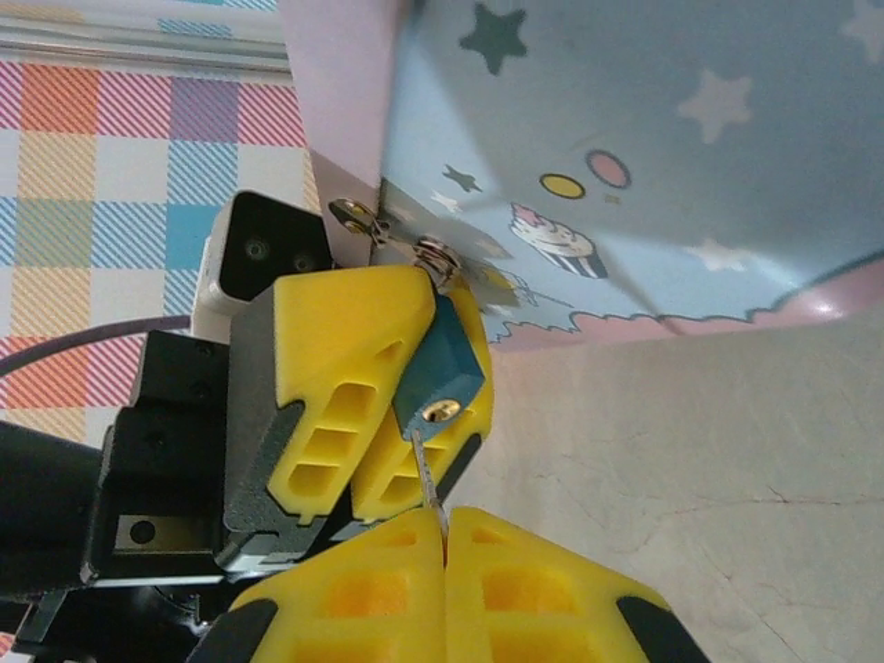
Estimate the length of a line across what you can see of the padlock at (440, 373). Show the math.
Actual span ~ 1.6 cm
Opposite edges: (409, 361), (479, 390)
Span in pixels = sqrt((479 - 409)**2 + (390 - 361)**2) = 76 px
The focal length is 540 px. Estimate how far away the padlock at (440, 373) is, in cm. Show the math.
Depth = focal length * actual span / span in pixels = 540 * 1.6 / 76 = 11.4 cm
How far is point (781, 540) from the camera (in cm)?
15.8
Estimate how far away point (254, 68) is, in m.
0.73
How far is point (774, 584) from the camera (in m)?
0.16
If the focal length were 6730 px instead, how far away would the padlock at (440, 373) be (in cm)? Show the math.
Depth = focal length * actual span / span in pixels = 6730 * 1.6 / 76 = 141.7 cm
